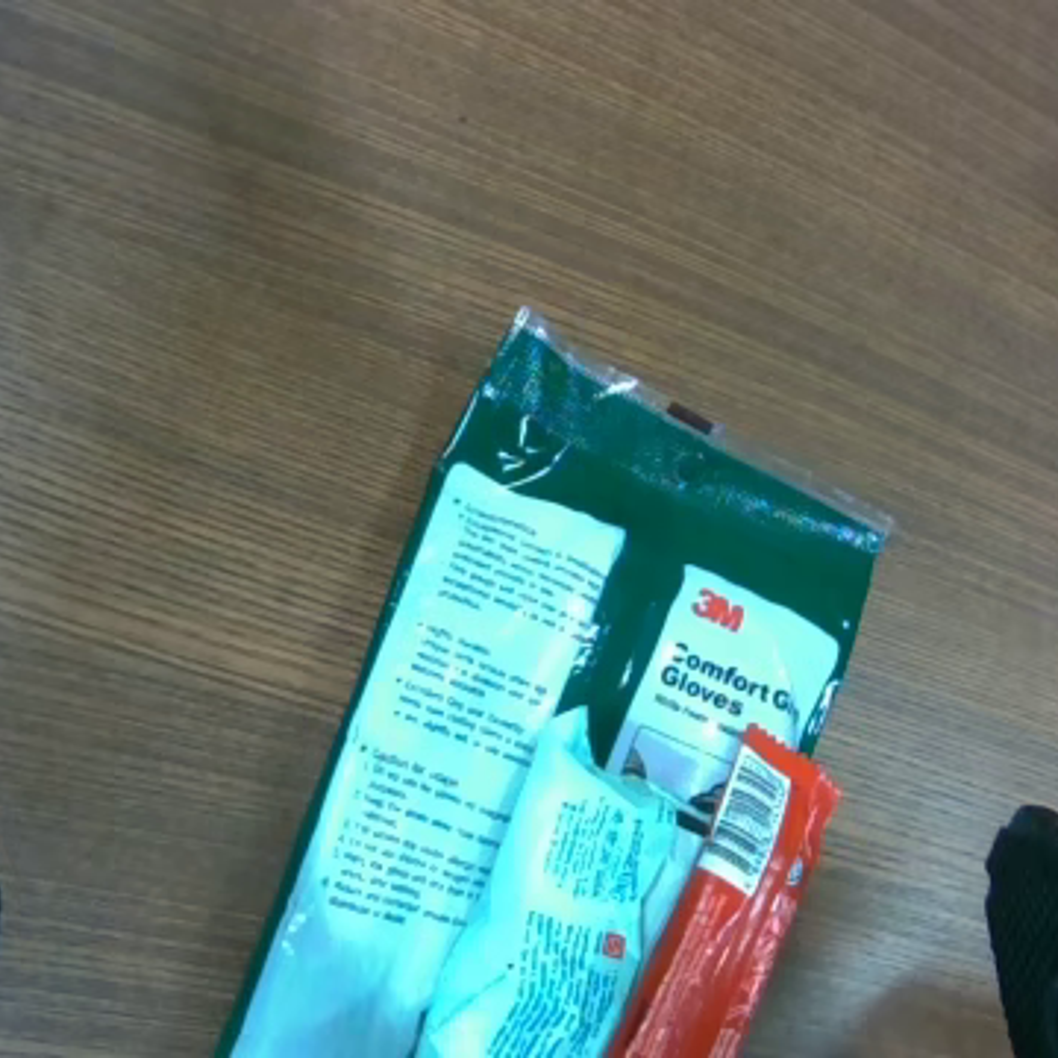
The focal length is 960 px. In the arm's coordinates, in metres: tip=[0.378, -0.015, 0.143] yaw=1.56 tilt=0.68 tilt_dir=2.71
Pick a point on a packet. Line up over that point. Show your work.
Packet: at (630, 583)
Going straight down, the gripper lands at: (292, 755)
Gap right in the picture: about 0.088 m
Gap up in the picture: about 0.046 m
Picture right, in the arm's axes = (cos(yaw), sin(yaw)) = (cos(1.56), sin(1.56)) = (0.011, 1.000)
Picture up, in the arm's axes = (-sin(yaw), cos(yaw)) = (-1.000, 0.011)
Move = gap right * picture right + gap up * picture up = 0.088 * (0.011, 1.000) + 0.046 * (-1.000, 0.011) = (-0.045, 0.089) m
Target = tip + move = (0.378, -0.015) + (-0.045, 0.089) = (0.333, 0.074) m
Length of the move = sqrt((-0.045)^2 + 0.089^2) = 0.100 m
Lined up already (within 0.02 m)? 0.100 >= 0.02, so no
